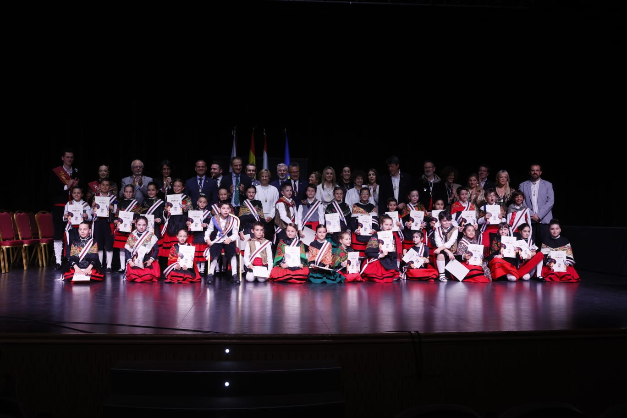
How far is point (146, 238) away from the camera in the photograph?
259 inches

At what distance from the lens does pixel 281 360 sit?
2613 millimetres

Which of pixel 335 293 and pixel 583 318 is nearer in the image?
pixel 583 318

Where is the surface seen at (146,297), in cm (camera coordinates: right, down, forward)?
(-171, 91, 486)

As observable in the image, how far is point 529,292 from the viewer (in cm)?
564

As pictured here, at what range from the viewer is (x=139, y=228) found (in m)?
6.64

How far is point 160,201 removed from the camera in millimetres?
7168

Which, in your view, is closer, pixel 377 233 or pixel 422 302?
pixel 422 302

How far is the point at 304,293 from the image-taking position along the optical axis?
547cm

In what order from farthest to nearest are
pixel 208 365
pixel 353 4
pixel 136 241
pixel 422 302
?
pixel 353 4
pixel 136 241
pixel 422 302
pixel 208 365

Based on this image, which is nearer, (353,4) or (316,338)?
(316,338)

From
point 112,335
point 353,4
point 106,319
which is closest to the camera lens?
point 112,335

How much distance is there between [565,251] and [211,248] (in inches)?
203

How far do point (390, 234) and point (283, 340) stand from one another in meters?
4.25

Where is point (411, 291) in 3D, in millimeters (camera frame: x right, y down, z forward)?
(1168, 983, 5637)

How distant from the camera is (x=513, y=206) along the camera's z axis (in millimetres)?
7410

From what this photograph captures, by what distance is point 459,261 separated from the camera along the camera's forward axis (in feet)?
23.1

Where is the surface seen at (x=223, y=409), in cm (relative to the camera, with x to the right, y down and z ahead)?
(-37, 82, 194)

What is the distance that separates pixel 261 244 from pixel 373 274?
5.43 feet

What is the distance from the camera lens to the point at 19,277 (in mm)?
6336

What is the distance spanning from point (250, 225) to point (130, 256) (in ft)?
5.69

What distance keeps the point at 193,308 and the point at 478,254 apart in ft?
14.5

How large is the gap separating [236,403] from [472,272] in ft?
17.9
